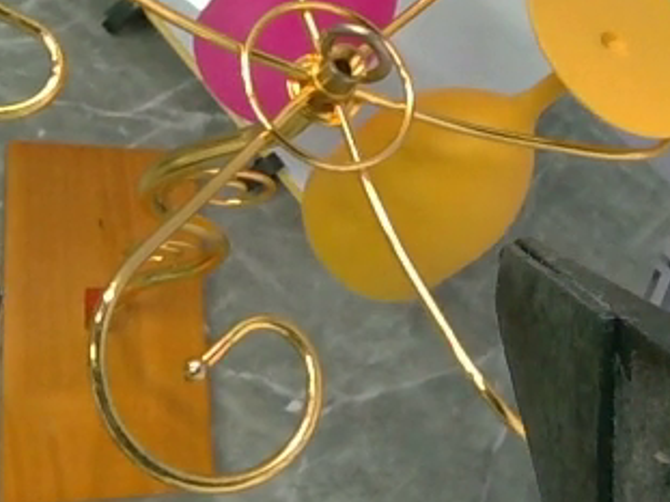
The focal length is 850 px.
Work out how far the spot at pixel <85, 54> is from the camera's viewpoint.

Roughly 56.3 centimetres.

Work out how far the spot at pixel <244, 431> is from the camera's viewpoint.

Roughly 54.3 centimetres.

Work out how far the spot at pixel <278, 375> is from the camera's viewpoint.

Roughly 56.3 centimetres.

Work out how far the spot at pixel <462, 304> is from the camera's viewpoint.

Roughly 64.2 centimetres.

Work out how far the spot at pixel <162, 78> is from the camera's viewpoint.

Roughly 58.5 centimetres.

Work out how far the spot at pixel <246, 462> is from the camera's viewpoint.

Roughly 53.8 centimetres.

